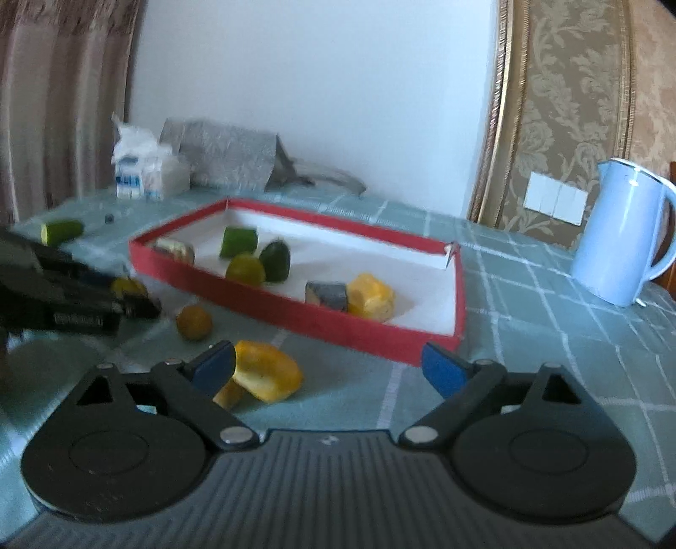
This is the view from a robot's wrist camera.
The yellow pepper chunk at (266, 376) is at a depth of 0.164 m.
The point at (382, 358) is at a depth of 0.226 m.
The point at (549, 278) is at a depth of 0.411 m.
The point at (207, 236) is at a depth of 0.380 m.
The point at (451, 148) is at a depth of 0.732 m.
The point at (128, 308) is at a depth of 0.189 m.
